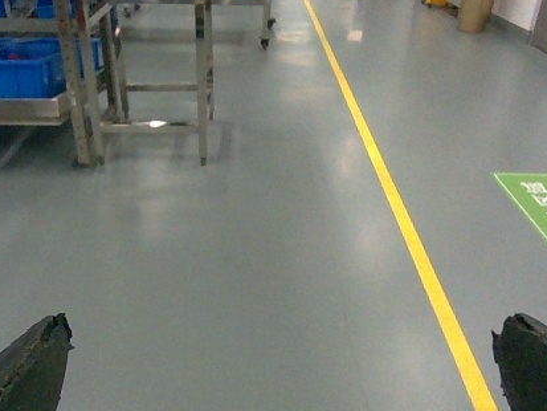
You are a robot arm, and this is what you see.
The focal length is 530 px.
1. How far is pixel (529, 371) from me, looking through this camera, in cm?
9.3 cm
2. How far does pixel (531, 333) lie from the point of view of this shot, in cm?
9.6 cm
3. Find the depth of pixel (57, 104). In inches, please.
81.3 in
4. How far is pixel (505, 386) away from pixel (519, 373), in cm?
0.6 cm
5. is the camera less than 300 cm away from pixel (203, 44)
Yes
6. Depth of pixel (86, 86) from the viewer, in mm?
2251 mm
